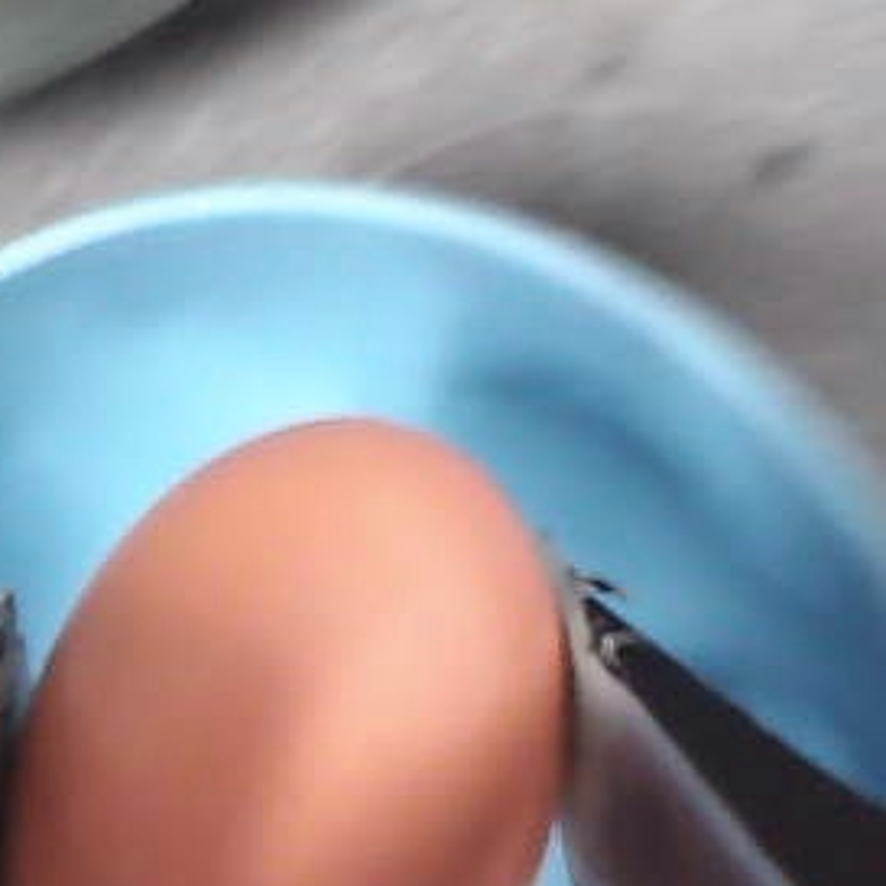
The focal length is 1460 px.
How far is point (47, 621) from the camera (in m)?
0.174
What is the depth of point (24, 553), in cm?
16.9
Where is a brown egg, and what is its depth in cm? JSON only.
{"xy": [296, 751], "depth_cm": 10.1}
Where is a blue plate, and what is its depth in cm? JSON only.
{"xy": [21, 410], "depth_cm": 15.6}
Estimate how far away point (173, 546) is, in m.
0.115
